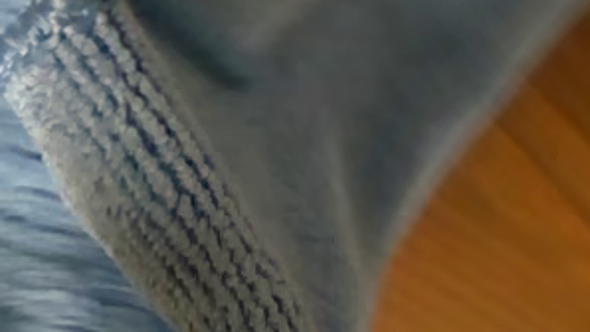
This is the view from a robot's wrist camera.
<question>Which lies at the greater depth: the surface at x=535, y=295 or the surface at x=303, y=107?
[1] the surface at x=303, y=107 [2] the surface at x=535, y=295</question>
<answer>2</answer>
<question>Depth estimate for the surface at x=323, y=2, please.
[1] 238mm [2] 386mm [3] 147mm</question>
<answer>3</answer>
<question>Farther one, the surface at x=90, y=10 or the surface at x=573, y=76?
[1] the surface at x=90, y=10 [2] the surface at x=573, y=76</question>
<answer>2</answer>
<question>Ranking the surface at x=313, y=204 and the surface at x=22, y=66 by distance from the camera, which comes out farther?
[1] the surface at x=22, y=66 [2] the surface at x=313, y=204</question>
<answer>2</answer>
